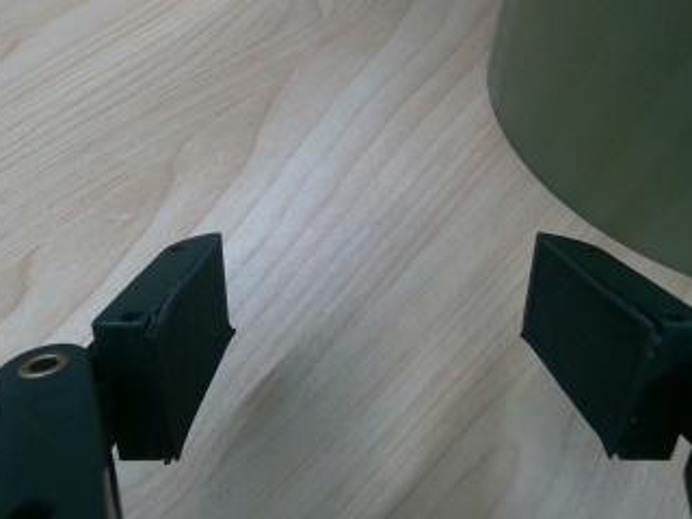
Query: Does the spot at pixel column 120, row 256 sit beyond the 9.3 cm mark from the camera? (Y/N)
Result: Y
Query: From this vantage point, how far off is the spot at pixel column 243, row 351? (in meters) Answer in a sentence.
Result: The spot at pixel column 243, row 351 has a depth from the camera of 0.120 m.
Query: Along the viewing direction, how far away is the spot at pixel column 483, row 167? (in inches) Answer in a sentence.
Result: Along the camera's viewing axis, the spot at pixel column 483, row 167 is 6.0 in out.
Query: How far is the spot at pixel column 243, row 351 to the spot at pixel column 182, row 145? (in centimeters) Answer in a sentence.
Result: Taking depth into account, the spot at pixel column 243, row 351 and the spot at pixel column 182, row 145 are 7.7 cm apart.
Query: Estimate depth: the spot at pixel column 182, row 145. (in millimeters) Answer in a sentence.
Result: From where the picture was taken, the spot at pixel column 182, row 145 is about 156 mm away.
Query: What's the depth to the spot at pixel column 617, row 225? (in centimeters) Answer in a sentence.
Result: Relative to the camera, the spot at pixel column 617, row 225 sits at a depth of 13.6 cm.
